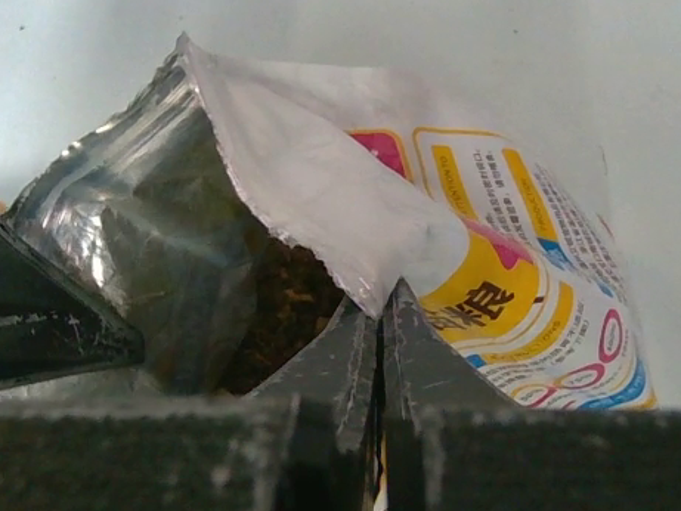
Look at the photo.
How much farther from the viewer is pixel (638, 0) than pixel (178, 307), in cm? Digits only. 24
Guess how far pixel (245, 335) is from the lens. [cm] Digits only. 32
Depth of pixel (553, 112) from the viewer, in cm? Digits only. 49
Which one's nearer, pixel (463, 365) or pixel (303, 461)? pixel (303, 461)
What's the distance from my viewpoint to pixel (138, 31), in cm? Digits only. 60
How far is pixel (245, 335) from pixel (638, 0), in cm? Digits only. 45
